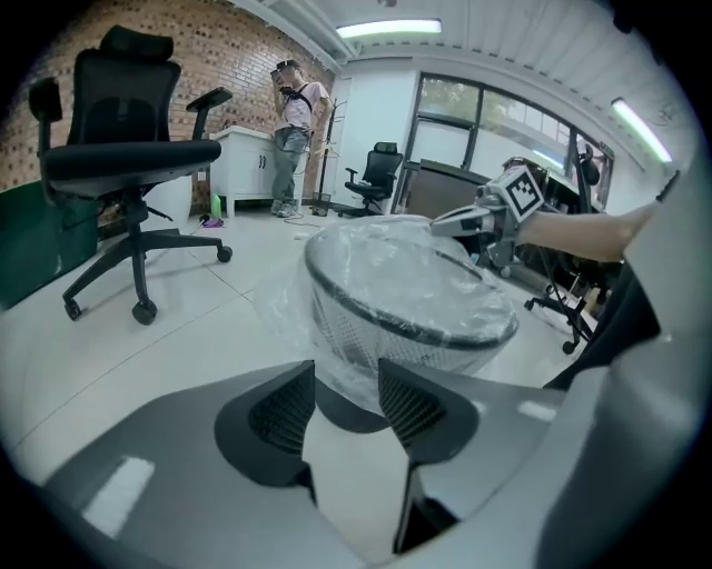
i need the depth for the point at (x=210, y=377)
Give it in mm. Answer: The point at (x=210, y=377) sits about 243 millimetres away.
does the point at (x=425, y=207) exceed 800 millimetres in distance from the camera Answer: Yes
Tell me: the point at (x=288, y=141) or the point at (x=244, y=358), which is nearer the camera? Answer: Looks like the point at (x=244, y=358).
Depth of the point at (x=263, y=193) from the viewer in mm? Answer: It's about 1466 millimetres away.
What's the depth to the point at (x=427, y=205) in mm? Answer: It's roughly 1307 millimetres from the lens.
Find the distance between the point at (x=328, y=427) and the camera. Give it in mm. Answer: 231 millimetres, roughly.
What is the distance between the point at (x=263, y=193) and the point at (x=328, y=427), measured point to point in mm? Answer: The distance is about 1886 millimetres.
